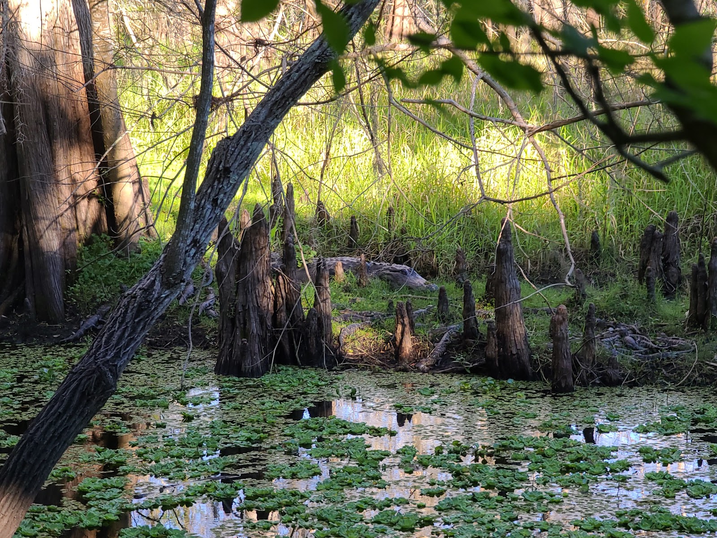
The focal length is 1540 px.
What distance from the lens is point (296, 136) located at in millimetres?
21953

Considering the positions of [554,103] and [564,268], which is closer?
[554,103]

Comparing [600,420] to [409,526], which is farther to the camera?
[600,420]

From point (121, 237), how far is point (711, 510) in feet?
31.8

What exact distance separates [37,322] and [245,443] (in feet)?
20.1

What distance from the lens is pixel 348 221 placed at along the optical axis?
63.4ft

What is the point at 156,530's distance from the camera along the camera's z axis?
7121 mm

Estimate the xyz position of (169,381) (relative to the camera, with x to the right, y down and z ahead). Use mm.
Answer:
(-1497, 893, 12172)

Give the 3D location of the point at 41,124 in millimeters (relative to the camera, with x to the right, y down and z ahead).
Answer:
(-3080, -1404, 14922)

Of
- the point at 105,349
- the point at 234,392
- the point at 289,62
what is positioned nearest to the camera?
the point at 105,349

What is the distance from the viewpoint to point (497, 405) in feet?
35.4

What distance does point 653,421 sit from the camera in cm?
1005

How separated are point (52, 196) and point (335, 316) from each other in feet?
10.2

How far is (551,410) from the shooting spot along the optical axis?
416 inches

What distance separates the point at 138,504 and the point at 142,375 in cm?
487

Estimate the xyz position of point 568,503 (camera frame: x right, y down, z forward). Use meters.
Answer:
(1.06, 1.18, 7.73)

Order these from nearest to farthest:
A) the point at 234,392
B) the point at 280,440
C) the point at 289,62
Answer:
the point at 280,440, the point at 234,392, the point at 289,62

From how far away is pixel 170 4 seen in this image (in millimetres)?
17047

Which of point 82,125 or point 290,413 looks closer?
point 290,413

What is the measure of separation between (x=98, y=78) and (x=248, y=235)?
14.7 feet

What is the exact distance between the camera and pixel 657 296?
14023 mm

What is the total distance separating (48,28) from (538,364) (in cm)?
593

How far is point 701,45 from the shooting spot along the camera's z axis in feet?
5.81
